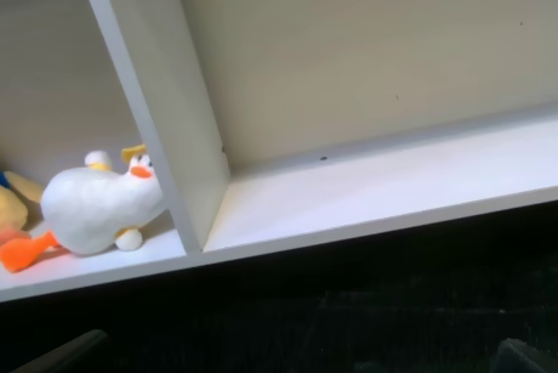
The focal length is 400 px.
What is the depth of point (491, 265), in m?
0.368
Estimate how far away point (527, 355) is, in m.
0.087
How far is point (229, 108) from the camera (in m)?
0.456
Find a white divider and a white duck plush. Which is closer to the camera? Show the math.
White divider: at (142, 22), depth ≈ 28.7 cm
White duck plush: at (102, 203), depth ≈ 33.3 cm
Compare the depths: 28.7 < 33.3
Closer: white divider
